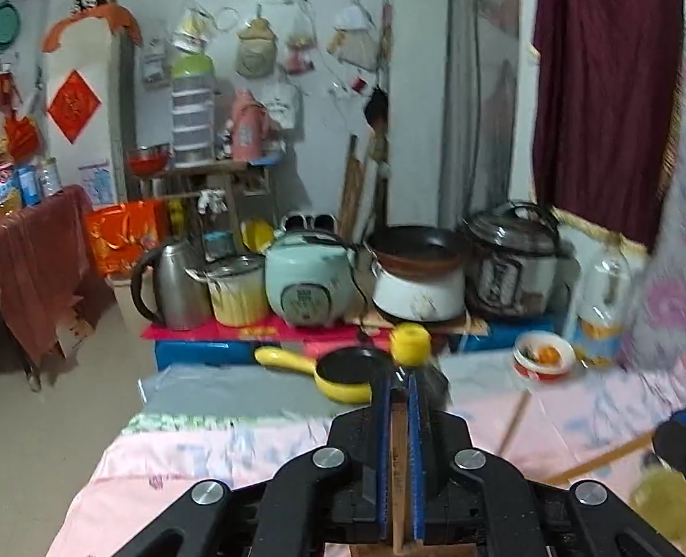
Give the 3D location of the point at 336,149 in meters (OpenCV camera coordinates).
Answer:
(-0.055, -0.785, 2.297)

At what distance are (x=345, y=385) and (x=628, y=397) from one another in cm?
52.1

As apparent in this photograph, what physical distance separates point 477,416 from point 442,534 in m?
0.57

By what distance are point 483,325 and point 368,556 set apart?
736 mm

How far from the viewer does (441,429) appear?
8.9 cm

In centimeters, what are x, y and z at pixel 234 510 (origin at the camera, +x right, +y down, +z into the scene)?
(-2.4, 4.8, 6.9)

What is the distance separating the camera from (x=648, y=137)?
0.50 m

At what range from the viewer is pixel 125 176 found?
2.06 meters

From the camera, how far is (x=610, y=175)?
2.309ft

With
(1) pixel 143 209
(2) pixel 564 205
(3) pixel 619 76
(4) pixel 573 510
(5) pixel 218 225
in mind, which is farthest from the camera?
(5) pixel 218 225

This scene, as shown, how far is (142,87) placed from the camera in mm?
2024

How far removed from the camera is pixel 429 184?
2204 mm

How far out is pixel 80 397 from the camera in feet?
4.45

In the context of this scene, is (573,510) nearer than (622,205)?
Yes

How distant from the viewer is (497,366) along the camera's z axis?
0.74 metres

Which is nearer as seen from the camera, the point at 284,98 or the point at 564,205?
the point at 564,205

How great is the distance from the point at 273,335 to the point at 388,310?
0.929ft

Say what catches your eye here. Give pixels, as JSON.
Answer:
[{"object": "wooden chopstick", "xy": [399, 476]}]
